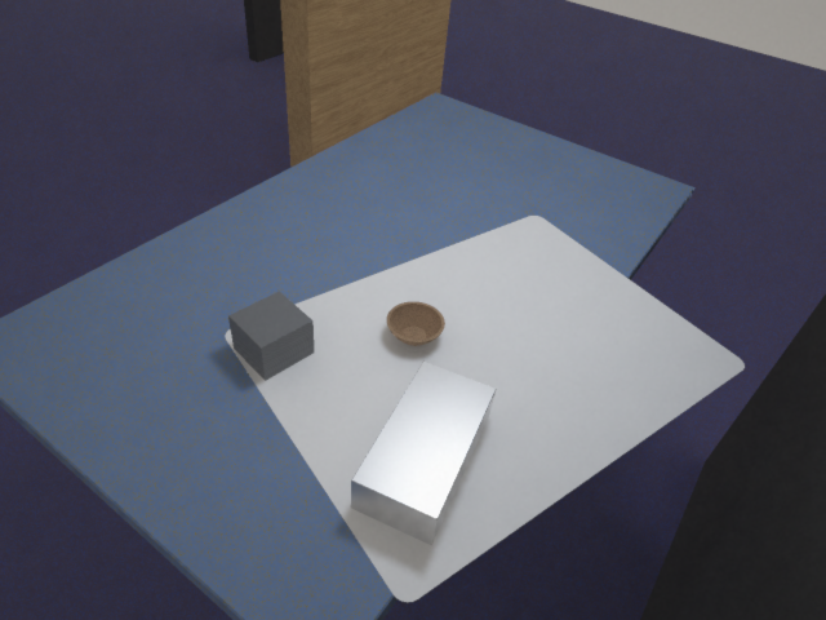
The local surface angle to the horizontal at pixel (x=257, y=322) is 0°.
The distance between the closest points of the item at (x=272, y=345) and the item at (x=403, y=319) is 10 cm.
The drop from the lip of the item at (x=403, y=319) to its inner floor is 3 cm.
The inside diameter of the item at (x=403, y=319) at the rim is 7 cm.
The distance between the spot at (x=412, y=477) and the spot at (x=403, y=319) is 29 cm.
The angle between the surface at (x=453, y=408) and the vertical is 90°.
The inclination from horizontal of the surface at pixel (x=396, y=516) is 90°.
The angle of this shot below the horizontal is 42°.
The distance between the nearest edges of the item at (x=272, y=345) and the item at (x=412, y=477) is 15 cm.
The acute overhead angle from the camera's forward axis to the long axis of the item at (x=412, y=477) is 20°.
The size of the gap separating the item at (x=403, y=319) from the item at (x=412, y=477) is 6 cm.
